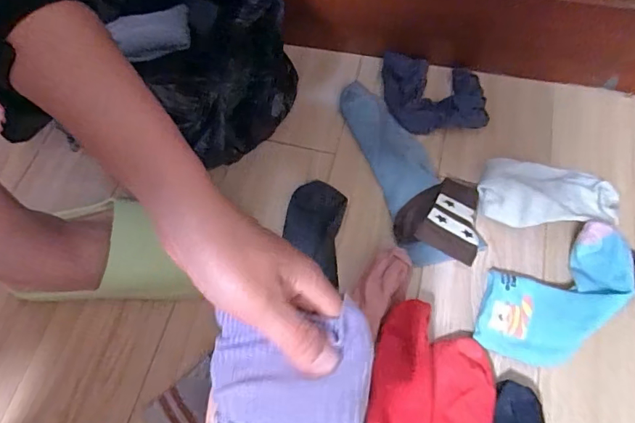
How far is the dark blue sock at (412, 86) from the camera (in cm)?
56.6
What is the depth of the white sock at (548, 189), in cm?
49.0
